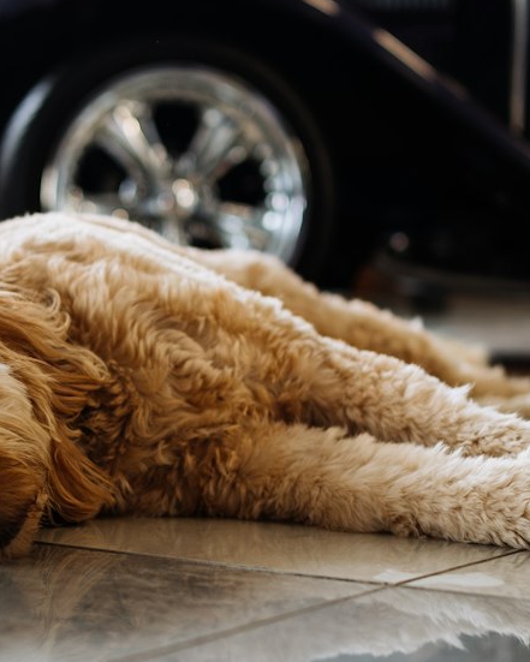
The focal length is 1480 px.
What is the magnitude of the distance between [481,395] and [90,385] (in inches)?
41.5

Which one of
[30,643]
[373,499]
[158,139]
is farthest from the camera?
[158,139]

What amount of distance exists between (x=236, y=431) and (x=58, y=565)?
1.36 feet

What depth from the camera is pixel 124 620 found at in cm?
160

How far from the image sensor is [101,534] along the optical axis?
6.89ft

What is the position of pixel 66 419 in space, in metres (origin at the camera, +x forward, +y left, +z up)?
(2.10, 0.28, -0.13)

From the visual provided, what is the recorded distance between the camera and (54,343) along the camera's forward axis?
2.11 metres

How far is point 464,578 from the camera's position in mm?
1823

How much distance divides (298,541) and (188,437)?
24 cm

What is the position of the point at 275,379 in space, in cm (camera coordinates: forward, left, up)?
(230, -2, -7)

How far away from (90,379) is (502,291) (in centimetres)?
372

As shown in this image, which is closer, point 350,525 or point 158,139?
point 350,525

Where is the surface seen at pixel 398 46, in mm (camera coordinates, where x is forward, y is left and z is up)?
(4175, -377, 806)

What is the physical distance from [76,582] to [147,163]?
2545mm

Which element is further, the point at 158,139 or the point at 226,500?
the point at 158,139

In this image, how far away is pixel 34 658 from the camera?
1.45 meters

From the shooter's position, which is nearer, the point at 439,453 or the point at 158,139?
the point at 439,453

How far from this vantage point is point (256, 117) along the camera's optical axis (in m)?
4.17

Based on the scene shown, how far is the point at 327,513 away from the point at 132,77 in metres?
2.27

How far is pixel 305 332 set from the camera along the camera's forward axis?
2380mm

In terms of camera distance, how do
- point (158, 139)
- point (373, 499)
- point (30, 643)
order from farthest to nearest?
point (158, 139)
point (373, 499)
point (30, 643)

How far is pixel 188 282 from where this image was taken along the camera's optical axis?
2.28m

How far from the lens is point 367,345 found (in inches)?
114
